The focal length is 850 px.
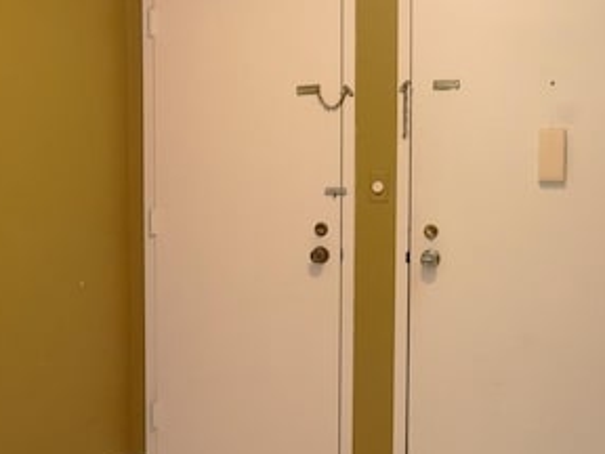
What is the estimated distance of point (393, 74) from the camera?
322 cm

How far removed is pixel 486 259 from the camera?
316cm

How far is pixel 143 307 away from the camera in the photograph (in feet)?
11.6

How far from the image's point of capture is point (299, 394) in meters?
3.38

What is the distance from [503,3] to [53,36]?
1.58 meters

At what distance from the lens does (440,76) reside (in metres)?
3.17

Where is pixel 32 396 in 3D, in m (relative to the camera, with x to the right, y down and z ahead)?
(-0.94, 0.59, 2.88)

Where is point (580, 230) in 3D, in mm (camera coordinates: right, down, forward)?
(928, 13, 3074)

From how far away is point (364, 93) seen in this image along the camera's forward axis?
3.25 metres

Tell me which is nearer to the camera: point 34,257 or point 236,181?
point 34,257

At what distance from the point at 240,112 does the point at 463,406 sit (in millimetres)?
1383

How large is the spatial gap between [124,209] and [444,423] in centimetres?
152

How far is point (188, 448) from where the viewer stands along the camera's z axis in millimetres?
3512

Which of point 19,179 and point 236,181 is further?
point 236,181

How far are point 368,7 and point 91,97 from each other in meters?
1.10

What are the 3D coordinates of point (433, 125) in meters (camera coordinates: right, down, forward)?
(0.46, -0.36, 3.18)

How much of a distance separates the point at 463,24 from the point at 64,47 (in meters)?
1.43

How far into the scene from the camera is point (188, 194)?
345 cm

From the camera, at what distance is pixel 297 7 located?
3.30 metres

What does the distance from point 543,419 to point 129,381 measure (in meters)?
1.63
